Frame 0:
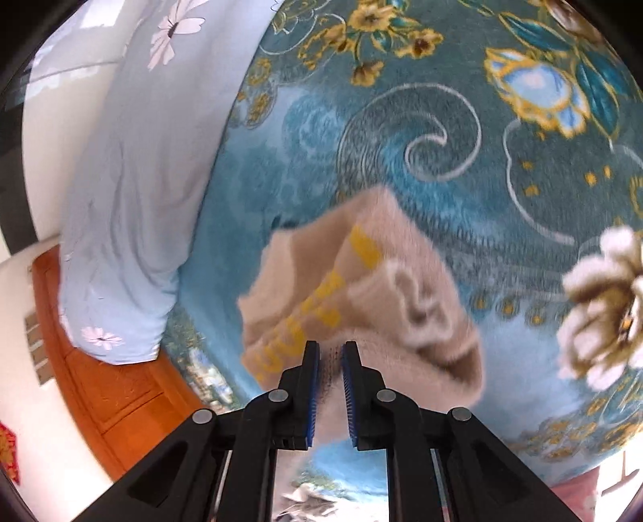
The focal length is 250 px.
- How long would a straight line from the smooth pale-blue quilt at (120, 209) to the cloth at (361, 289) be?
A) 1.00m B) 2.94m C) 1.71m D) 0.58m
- D)
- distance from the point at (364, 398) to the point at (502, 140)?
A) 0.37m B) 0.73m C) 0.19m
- C)
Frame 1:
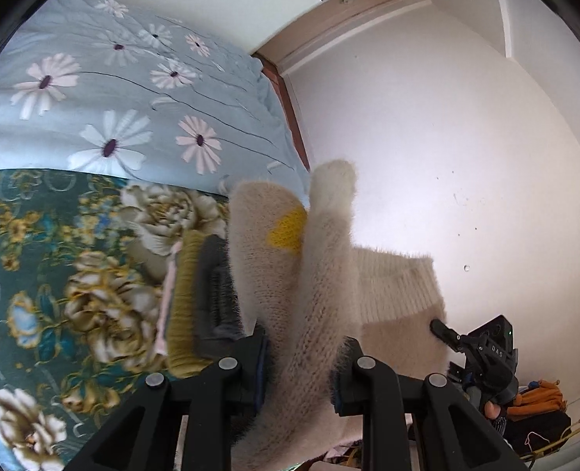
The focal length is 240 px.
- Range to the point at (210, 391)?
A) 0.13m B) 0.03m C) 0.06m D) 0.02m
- C)
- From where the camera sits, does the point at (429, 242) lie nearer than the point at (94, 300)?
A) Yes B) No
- B)
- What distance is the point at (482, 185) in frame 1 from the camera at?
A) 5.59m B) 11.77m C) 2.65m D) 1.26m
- D)
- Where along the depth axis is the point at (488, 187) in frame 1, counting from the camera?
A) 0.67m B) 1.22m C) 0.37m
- B)
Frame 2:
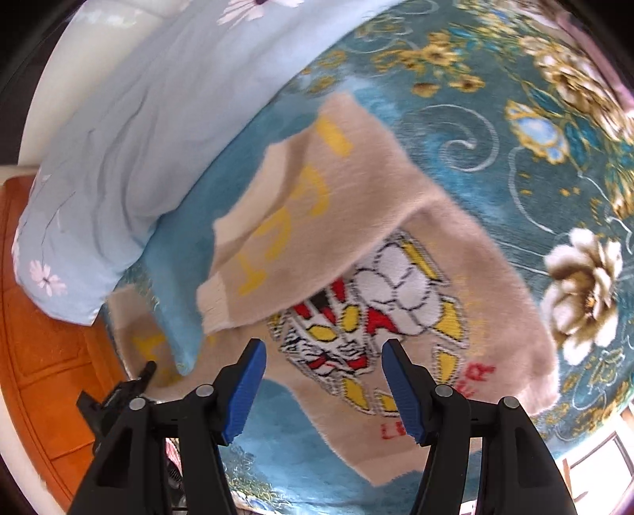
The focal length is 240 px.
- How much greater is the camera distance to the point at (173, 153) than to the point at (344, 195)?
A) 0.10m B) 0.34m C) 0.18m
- A)
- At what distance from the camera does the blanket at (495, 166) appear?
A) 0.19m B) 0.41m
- A)
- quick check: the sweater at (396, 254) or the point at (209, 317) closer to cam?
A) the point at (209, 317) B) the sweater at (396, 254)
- B)
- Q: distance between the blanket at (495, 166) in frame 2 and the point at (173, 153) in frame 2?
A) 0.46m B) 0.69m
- A)
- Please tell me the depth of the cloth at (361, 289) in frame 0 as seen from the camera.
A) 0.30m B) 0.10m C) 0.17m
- C)
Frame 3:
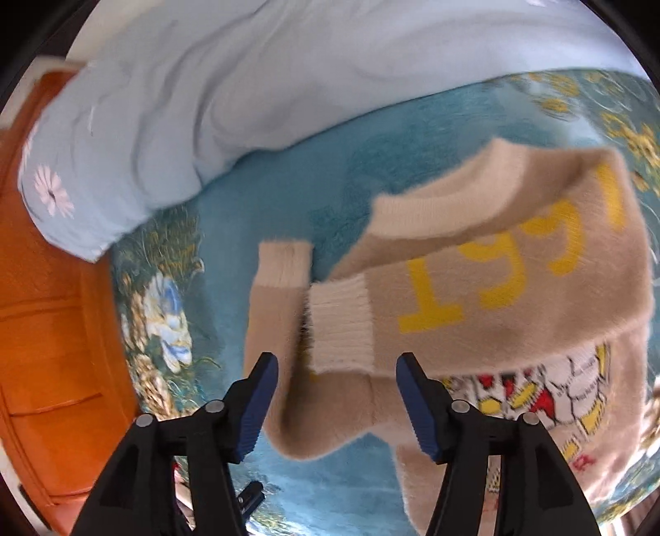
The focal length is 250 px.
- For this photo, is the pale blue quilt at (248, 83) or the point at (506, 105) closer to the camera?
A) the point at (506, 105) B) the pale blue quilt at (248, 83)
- A)
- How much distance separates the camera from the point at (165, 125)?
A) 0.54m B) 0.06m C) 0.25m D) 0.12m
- C)
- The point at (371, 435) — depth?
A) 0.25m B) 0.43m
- A)
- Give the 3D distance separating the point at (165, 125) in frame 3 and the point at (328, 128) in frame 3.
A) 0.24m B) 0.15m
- A)
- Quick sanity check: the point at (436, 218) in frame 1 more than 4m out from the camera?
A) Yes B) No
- B)
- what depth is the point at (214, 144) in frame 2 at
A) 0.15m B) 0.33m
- B)
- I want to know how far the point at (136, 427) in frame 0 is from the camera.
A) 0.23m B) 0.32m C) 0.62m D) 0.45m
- C)
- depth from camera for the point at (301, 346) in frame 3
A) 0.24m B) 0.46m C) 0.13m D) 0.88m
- A)
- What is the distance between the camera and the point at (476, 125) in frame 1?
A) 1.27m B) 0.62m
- A)
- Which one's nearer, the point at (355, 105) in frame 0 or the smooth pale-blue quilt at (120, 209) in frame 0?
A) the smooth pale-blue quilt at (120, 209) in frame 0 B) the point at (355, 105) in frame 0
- B)
